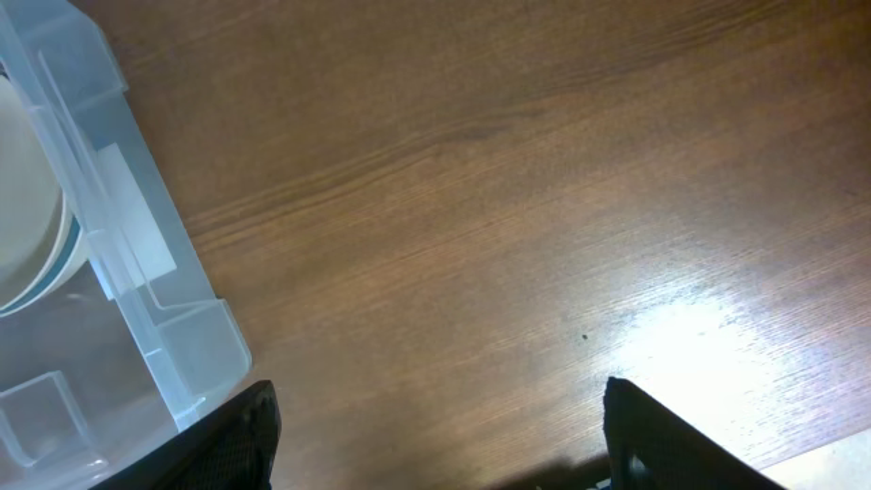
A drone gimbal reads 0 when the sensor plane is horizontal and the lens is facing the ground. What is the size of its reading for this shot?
2 degrees
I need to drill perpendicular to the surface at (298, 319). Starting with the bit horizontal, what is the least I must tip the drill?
90 degrees
